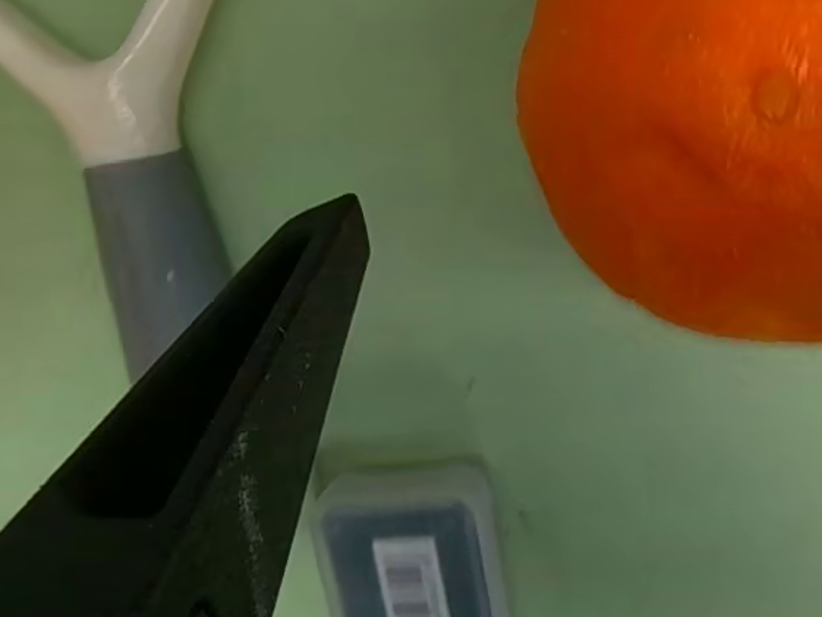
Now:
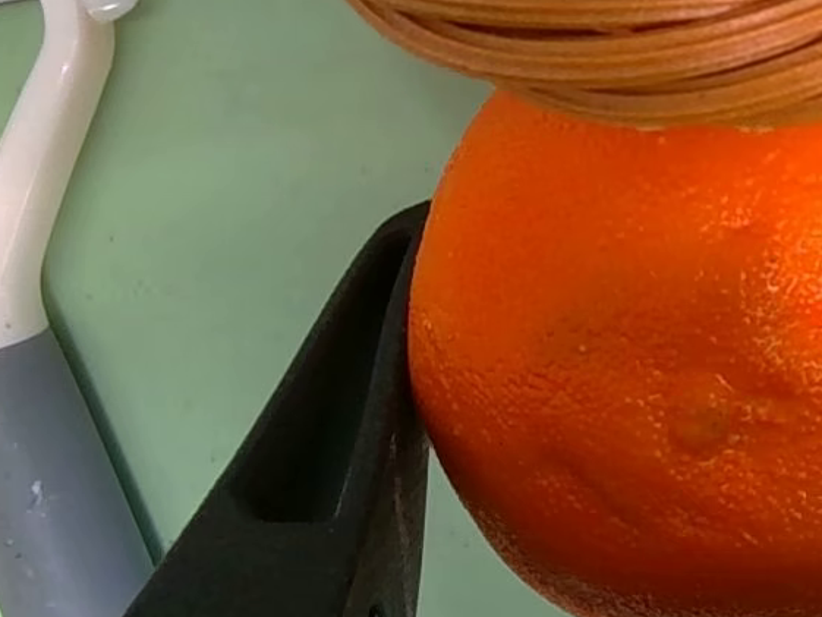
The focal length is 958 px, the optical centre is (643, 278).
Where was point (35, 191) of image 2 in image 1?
[182, 24]
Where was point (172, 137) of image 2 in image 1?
out of view
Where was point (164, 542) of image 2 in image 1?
hidden
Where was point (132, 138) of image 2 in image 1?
out of view
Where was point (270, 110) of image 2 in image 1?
out of view
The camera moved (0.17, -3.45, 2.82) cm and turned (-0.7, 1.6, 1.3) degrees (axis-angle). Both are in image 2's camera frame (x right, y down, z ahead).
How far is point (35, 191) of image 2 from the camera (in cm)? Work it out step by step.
In image 1: (182, 24)
Lens distortion: small
Without the rotation = (182, 24) rotated by (0.7, -1.6, -1.3) degrees = (141, 19)
Parallax in y = 19 - 191 = -172 px
Pixels from centre = 19 - 278 = -259 px
Depth = (focal length * move down - pixels from centre * move ahead) / parallax = (958 * (-3.45) - (-259) * 2.82) / (-172) = (-3305.1 - (-730.38)) / (-172) = -2574.72 / (-172) = 15.0 cm
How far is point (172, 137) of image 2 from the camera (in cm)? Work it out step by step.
In image 1: out of view, so can't triangulate
Depth: about 15.4 cm
